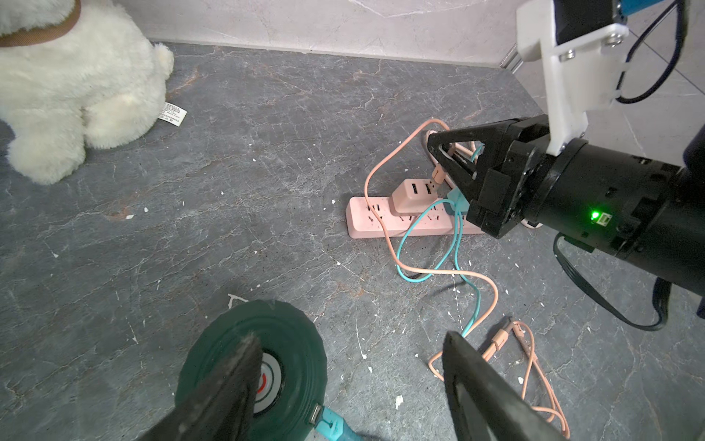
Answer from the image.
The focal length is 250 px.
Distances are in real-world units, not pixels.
A straight line from the spot at (299, 239) to the spot at (154, 328) would be 0.150 meters long.
A straight line from the spot at (441, 426) to the spot at (378, 324) would be 0.107 meters long.
A straight line from the spot at (226, 394) to the spot at (546, 417) would be 0.372 meters long.
The distance between the lens and the spot at (546, 417) is 0.280 meters.
The camera sees the spot at (154, 328) at a depth of 0.218 meters.
From the viewpoint of this photo, the spot at (441, 426) is 0.247 meters away.
